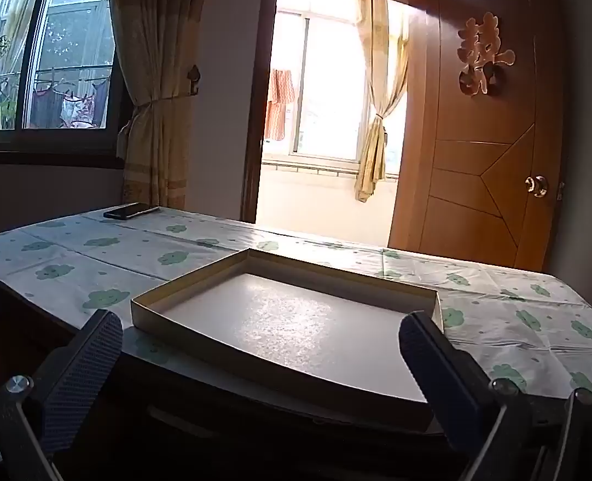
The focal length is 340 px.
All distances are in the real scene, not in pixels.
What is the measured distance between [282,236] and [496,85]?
0.92 meters

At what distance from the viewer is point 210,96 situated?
1.21 metres

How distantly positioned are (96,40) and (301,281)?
144.8 cm

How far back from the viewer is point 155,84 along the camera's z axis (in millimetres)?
1082

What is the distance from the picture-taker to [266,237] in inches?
28.23

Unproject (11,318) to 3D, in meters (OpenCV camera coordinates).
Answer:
(-0.350, 0.107, 0.300)

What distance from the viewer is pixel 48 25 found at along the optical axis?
40.65 inches

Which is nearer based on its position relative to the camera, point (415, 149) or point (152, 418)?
point (152, 418)

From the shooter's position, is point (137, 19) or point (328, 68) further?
point (328, 68)

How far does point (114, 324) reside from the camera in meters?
0.10

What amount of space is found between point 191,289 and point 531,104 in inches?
42.12

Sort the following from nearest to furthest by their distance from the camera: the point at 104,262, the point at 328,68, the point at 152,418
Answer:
the point at 152,418 → the point at 104,262 → the point at 328,68

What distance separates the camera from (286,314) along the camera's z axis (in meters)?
0.39

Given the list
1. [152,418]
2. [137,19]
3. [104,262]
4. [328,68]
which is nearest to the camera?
[152,418]

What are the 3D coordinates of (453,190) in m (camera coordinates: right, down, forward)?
(0.627, -0.184, 1.213)

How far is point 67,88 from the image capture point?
1155 millimetres

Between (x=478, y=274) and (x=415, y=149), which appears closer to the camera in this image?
(x=478, y=274)

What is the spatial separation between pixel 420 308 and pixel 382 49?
3018 millimetres

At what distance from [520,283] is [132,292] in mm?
697

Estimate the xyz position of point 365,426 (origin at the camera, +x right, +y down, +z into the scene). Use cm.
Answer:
(5.5, 14.0, 22.4)

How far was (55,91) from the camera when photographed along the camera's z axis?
3.755 feet

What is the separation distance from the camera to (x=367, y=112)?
9.462 feet

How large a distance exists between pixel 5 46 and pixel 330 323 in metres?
1.94
